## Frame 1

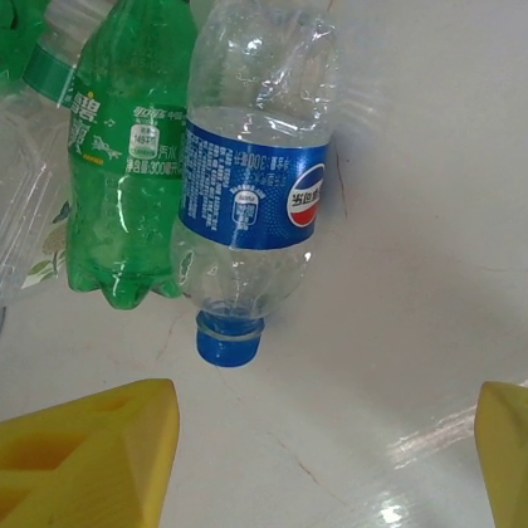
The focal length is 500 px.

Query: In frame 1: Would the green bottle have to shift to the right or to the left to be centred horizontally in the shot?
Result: right
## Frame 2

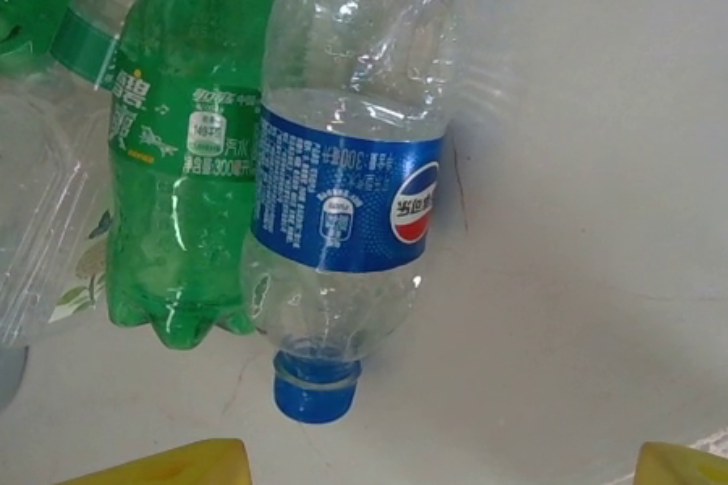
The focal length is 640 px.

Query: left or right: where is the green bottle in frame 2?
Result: left
